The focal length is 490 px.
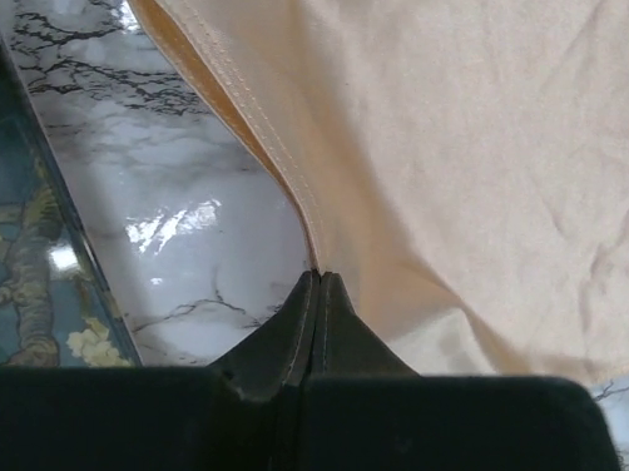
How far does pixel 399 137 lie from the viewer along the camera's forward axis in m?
0.20

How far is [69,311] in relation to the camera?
21.1 cm

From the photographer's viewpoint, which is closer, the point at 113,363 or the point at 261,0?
the point at 261,0

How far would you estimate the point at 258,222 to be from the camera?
21.1 cm

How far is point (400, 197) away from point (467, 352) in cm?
8.9

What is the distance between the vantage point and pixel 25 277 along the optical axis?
0.665 feet

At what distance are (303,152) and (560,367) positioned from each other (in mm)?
182

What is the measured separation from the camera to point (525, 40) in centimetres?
19.1

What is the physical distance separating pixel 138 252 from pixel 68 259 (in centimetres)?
2.7

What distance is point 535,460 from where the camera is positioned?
2.9 cm

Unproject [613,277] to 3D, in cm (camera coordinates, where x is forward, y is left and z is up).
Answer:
(24.0, -15.2, -2.1)

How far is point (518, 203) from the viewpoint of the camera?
218 mm

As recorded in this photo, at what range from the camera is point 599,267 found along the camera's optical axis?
23.6 cm

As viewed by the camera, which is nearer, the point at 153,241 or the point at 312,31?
the point at 312,31

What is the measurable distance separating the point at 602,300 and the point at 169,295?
0.21m

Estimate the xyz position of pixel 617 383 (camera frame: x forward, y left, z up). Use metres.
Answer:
(0.276, -0.176, -0.087)

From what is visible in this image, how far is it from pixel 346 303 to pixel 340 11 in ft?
0.39

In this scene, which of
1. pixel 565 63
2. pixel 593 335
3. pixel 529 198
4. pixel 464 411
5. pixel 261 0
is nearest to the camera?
pixel 464 411

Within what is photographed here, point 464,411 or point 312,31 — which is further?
point 312,31

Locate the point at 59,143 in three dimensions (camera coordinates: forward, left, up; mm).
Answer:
(189, 96, 35)

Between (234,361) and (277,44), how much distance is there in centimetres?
13.3

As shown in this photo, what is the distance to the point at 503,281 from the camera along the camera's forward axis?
232 mm

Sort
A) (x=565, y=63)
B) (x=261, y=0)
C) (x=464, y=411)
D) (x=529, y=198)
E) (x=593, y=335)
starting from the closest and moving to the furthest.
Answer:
(x=464, y=411) → (x=261, y=0) → (x=565, y=63) → (x=529, y=198) → (x=593, y=335)
